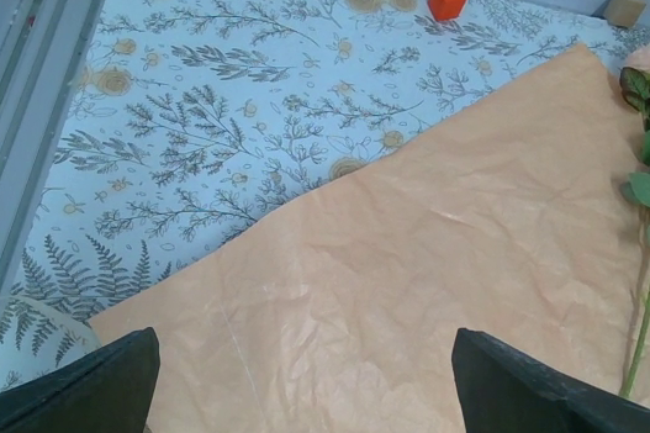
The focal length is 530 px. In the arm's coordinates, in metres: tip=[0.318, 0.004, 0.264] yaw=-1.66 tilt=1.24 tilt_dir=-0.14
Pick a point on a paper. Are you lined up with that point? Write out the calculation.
Paper: at (474, 233)
Going straight down, the gripper lands at: (263, 421)
Gap right in the image ~ 0.171 m
Gap up in the image ~ 0.155 m
Image right, in the arm's axes = (cos(yaw), sin(yaw)) = (cos(-1.66), sin(-1.66)) = (-0.089, -0.996)
Image up, in the arm's axes = (-sin(yaw), cos(yaw)) = (0.996, -0.089)
Move = gap right * image right + gap up * image up = 0.171 * (-0.089, -0.996) + 0.155 * (0.996, -0.089) = (0.139, -0.184) m
New position = tip + move = (0.318, 0.004) + (0.139, -0.184) = (0.457, -0.180) m
Distance to move = sqrt(0.139**2 + (-0.184)**2) = 0.231 m
Lined up (within 0.02 m)? 0.231 >= 0.02, so no
